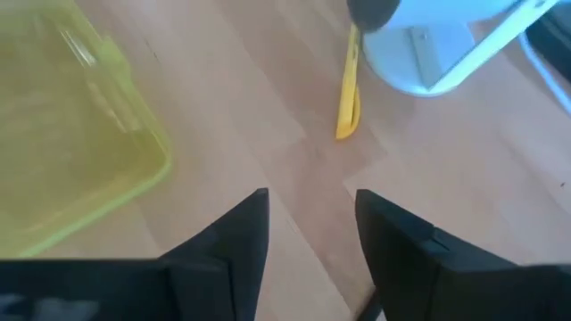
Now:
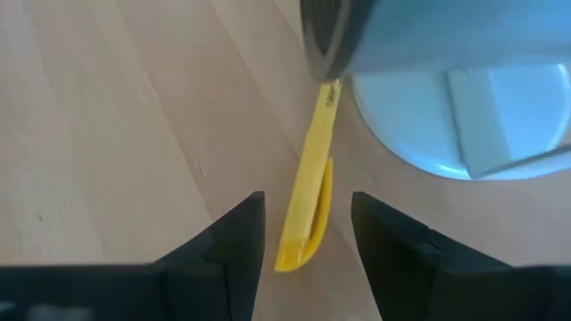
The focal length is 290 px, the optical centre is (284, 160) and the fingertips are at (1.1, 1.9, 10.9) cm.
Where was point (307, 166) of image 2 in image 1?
[346, 87]
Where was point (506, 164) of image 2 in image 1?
[442, 74]
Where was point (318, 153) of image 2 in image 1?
[351, 81]
